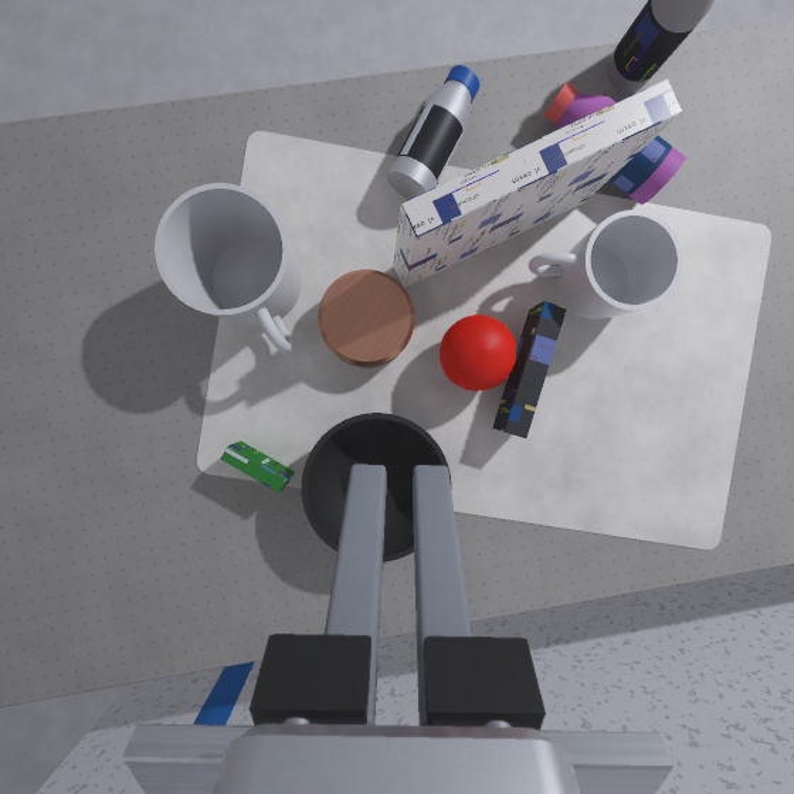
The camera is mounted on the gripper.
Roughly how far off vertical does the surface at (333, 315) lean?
90 deg
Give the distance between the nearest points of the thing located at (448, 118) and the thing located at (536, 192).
0.035 meters
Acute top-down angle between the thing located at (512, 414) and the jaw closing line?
73 deg
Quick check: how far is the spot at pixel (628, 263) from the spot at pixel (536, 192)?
0.166 meters
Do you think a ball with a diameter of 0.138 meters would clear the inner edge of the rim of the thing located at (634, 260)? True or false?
False
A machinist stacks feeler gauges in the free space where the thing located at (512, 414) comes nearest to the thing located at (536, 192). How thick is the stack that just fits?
0.069 meters
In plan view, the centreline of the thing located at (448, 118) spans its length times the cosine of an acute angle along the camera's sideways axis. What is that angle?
62 deg
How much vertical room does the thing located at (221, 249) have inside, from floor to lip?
0.085 meters
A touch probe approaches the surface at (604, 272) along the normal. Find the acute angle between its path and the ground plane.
90 deg
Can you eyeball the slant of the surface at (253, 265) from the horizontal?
0 deg
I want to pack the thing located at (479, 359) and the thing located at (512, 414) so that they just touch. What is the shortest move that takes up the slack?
0.008 meters
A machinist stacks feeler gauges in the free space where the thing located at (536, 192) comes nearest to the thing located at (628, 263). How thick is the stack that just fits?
0.031 meters
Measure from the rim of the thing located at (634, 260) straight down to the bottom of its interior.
0.064 meters
